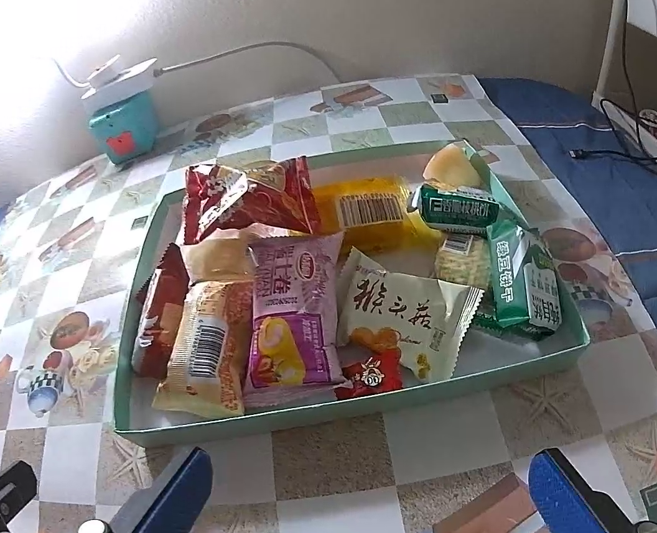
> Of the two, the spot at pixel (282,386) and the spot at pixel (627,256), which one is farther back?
The spot at pixel (627,256).
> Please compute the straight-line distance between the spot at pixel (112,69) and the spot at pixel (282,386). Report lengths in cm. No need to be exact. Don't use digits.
Forty-six centimetres.
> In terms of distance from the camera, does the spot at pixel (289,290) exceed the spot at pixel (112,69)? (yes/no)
No.
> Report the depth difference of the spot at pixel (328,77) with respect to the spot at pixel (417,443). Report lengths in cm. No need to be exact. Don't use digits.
Thirty-two centimetres.
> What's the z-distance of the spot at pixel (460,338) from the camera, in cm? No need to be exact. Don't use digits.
Twenty centimetres.
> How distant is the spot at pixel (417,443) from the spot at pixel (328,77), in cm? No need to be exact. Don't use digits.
Forty-nine centimetres.
